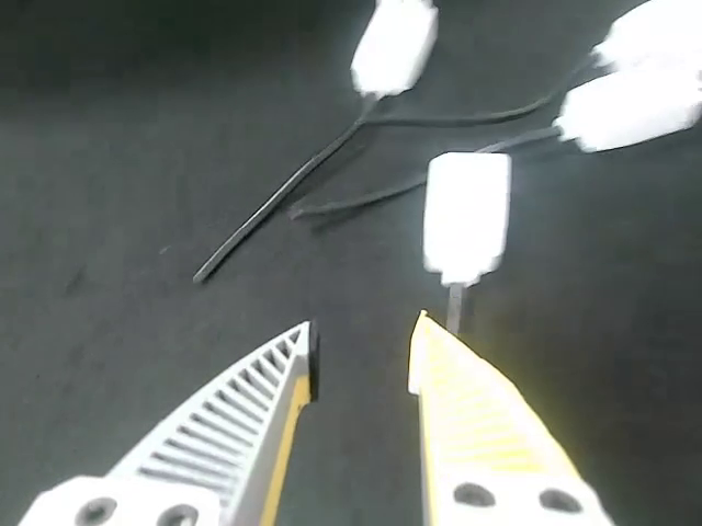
deeper object, the surface at (308, 466) vs the surface at (199, 61):
surface at (199, 61)
the white socket at pixel (468, 214) distance from lens (cm):
20
foreground pick, the surface at (317, 238) vs the surface at (690, 494):
surface at (690, 494)
depth reading for the surface at (80, 306) (cm):
23
the surface at (104, 423) distance from lens (cm):
20
lens-to-surface at (145, 470) distance (cm):
8
straight-line distance the surface at (104, 423) to the white socket at pixel (468, 214) (cm):
17
